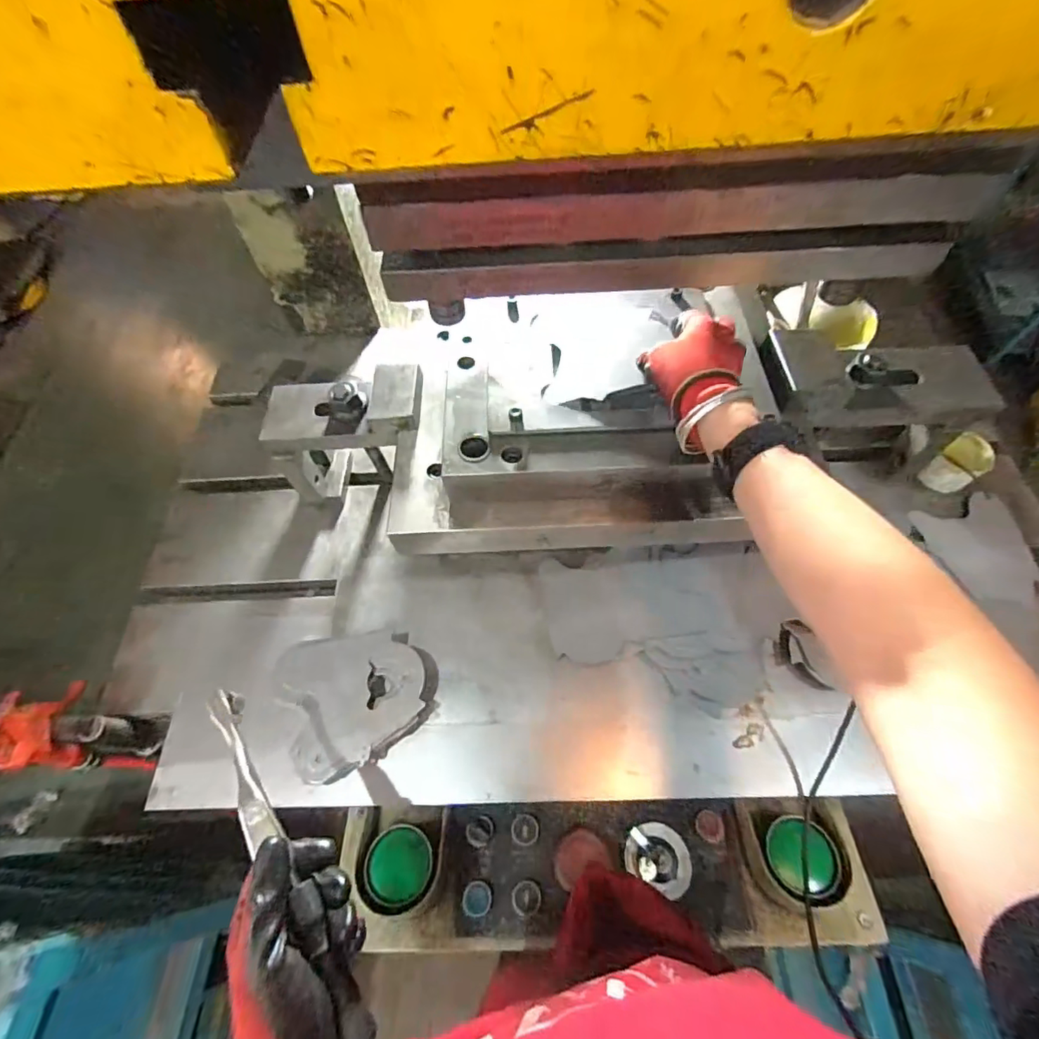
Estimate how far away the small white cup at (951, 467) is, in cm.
65.7
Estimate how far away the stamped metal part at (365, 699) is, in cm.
55.2
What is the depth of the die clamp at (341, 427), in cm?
62.5
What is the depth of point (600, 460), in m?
0.50
